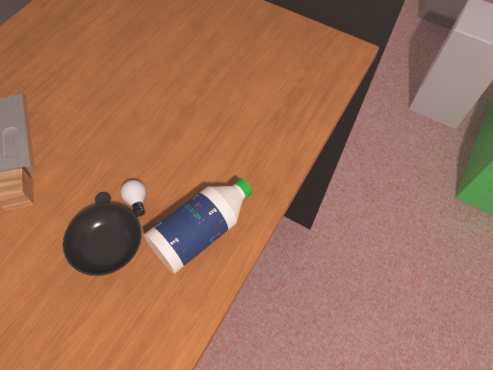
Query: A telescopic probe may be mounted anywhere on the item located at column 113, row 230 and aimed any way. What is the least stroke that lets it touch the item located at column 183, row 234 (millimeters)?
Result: ~5 mm
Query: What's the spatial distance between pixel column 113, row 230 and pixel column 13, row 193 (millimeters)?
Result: ~151 mm
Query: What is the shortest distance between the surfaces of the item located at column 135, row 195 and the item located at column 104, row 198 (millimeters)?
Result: ~23 mm
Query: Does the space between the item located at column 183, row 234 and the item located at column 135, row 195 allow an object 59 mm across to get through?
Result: no
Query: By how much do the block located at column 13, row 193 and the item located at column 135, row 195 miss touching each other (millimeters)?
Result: ~136 mm
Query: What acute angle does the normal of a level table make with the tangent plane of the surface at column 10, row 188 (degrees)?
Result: ~89 deg
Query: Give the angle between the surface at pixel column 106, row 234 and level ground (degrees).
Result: ~0 deg
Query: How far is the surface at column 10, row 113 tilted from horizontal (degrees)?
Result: ~0 deg
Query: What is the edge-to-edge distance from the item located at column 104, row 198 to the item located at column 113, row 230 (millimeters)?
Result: ~24 mm
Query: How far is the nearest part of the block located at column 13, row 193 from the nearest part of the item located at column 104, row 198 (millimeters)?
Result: ~92 mm
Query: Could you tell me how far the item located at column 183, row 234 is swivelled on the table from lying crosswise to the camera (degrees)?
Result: ~42 deg
